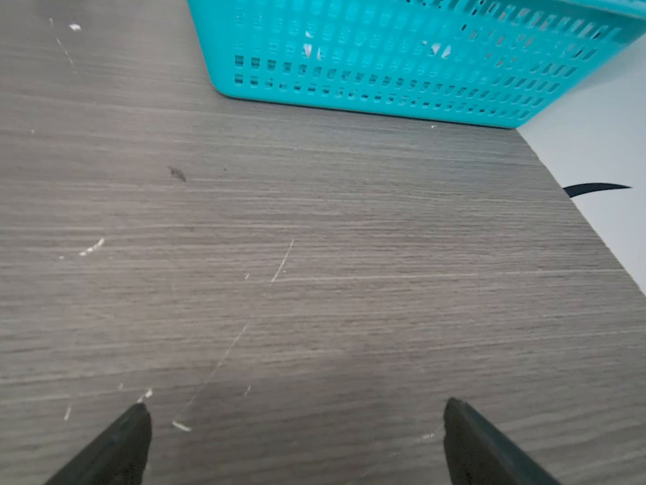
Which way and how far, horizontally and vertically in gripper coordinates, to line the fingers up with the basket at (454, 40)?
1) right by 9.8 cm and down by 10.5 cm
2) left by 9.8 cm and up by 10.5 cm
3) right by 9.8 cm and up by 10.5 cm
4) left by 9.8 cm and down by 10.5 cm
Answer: 3
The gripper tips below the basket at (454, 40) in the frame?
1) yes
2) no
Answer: 1
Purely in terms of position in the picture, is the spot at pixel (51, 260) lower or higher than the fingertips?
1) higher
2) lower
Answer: 1
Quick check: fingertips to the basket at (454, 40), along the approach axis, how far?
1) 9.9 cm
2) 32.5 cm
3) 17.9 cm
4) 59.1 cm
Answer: 3
